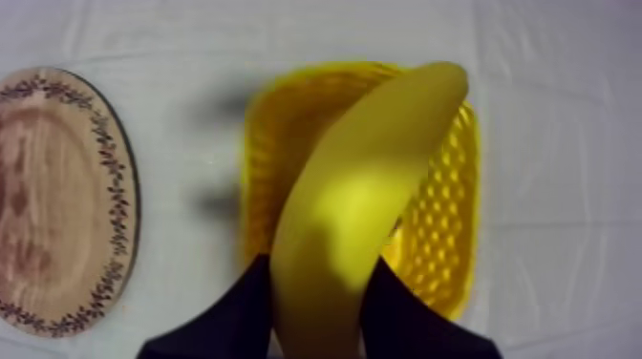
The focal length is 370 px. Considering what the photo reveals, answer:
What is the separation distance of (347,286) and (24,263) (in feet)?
1.39

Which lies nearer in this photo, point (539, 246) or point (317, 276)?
point (317, 276)

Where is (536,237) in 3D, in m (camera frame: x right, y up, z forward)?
(0.249, -0.068, 0.399)

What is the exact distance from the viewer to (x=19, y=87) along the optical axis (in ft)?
0.99

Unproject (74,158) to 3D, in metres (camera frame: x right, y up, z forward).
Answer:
(-0.269, 0.024, 0.320)

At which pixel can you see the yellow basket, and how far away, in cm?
[454, 239], 30.7 cm

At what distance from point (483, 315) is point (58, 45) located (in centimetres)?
58.7

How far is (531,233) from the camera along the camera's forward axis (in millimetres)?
398

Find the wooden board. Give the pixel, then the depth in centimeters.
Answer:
(57,200), 32.0 centimeters

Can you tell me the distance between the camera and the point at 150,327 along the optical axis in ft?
1.11

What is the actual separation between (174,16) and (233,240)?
24.2 cm

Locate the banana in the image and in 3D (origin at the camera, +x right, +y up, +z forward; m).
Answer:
[374,191], at (0.011, -0.003, 0.093)

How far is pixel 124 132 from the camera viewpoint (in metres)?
0.33

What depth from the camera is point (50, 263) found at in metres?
0.32

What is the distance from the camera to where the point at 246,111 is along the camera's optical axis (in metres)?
0.35

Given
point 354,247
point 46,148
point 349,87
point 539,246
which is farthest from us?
point 539,246

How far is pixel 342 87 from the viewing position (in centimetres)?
28.5

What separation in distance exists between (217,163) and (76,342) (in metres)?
0.28

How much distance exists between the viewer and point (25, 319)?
0.31 m

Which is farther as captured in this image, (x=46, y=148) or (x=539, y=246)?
(x=539, y=246)
